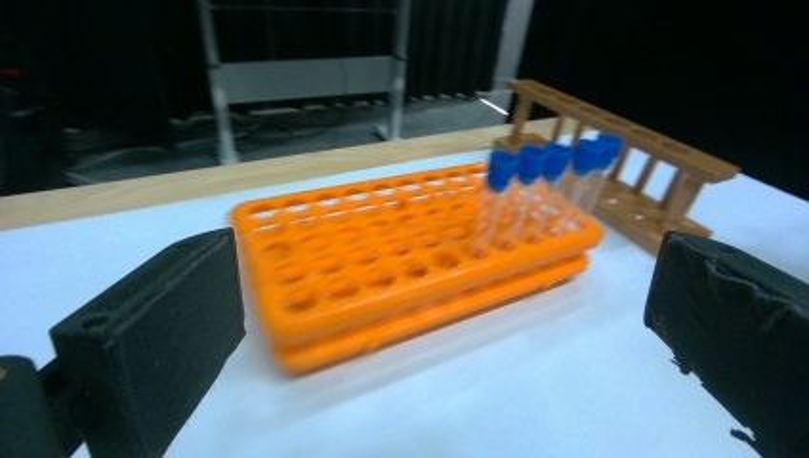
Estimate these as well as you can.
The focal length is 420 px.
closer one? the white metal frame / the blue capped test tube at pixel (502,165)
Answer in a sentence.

Of the blue capped test tube at pixel (502,165) and the white metal frame, the one nearer the lens is the blue capped test tube.

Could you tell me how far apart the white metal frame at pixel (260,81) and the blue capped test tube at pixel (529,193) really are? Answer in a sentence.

The white metal frame at pixel (260,81) and the blue capped test tube at pixel (529,193) are 1.604 m apart.

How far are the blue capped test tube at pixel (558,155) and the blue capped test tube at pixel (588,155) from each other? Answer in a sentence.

The vector from the blue capped test tube at pixel (558,155) to the blue capped test tube at pixel (588,155) has a length of 0.025 m.

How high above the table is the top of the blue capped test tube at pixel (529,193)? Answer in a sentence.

Measured up from the table, the highest point of the blue capped test tube at pixel (529,193) is at 0.115 m.

